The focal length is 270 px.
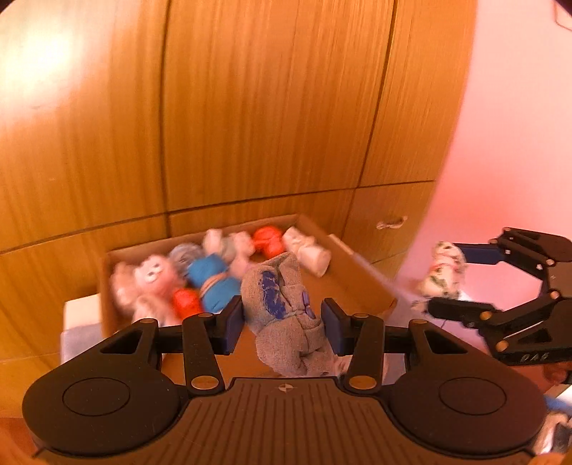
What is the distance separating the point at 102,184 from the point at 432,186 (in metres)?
0.734

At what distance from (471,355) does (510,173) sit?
26.77 inches

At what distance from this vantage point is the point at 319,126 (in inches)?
14.69

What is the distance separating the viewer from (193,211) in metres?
0.357

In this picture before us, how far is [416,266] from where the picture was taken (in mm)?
783

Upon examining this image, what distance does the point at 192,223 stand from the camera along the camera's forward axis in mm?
367

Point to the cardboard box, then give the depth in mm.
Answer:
(358, 283), 360 mm

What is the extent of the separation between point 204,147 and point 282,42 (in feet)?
0.554

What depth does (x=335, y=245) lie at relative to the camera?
389 millimetres

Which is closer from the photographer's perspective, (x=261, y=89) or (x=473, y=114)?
(x=261, y=89)

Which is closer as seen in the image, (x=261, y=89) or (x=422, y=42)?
(x=261, y=89)

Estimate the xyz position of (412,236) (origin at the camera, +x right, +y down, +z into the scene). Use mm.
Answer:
(383, -23, 746)

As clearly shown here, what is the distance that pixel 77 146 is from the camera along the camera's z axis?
0.223 m

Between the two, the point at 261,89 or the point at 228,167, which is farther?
the point at 228,167

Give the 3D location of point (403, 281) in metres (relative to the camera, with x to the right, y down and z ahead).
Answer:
(0.398, 0.125, 0.839)

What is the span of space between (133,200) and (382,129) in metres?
0.422

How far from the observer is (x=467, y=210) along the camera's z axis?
0.601m

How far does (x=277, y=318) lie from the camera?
0.136 meters
